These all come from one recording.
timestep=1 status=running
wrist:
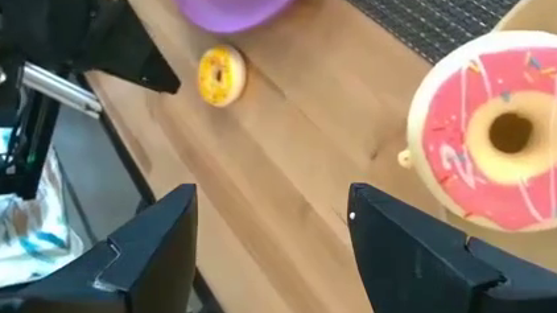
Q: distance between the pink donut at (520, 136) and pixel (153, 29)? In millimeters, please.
Approx. 353 mm.

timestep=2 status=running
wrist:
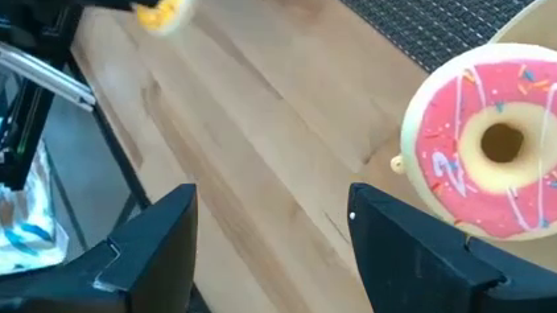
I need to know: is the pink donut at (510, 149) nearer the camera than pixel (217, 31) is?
Yes.

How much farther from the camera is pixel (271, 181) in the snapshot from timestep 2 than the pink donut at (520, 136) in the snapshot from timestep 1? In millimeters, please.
139 mm.

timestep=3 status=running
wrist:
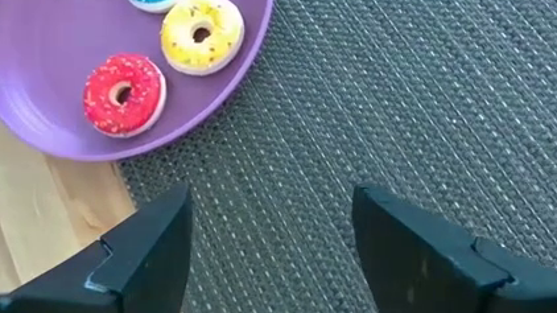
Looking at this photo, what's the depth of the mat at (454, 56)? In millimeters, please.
Approx. 240 mm.

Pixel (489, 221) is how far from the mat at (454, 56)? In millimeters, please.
Approx. 89 mm.

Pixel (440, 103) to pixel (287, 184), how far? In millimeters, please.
Approx. 92 mm.

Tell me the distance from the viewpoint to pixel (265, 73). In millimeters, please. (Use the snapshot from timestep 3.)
Approx. 252 mm.

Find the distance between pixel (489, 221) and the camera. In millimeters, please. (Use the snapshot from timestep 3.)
Approx. 221 mm.

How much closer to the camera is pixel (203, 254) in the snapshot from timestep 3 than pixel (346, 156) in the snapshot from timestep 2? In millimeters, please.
47 mm.

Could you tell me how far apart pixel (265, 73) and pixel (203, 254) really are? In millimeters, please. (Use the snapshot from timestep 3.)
Approx. 109 mm.

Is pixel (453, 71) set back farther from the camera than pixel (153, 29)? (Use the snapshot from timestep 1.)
No.

